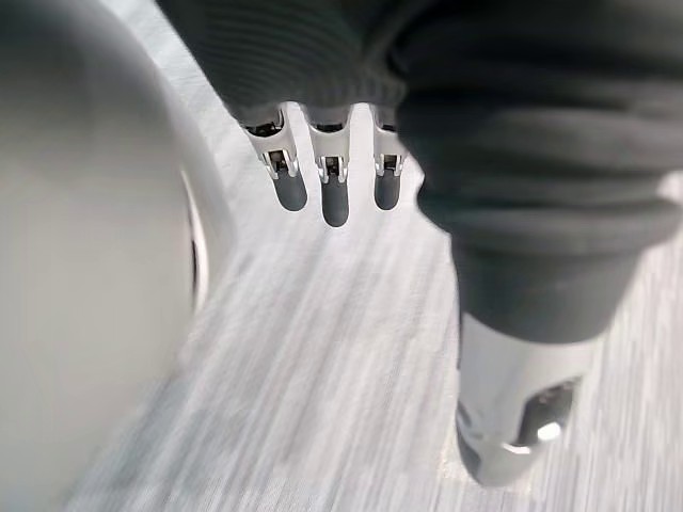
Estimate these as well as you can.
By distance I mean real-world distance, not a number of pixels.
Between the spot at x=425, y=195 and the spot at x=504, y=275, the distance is 1.9 cm.
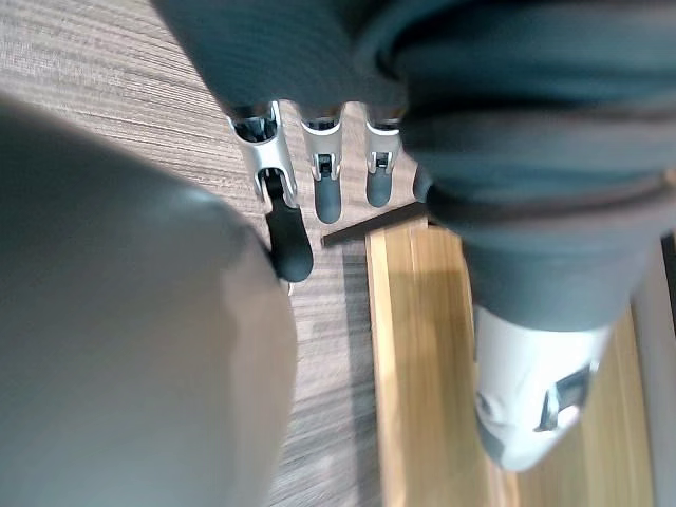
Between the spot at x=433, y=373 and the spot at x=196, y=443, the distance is 48.5 cm.
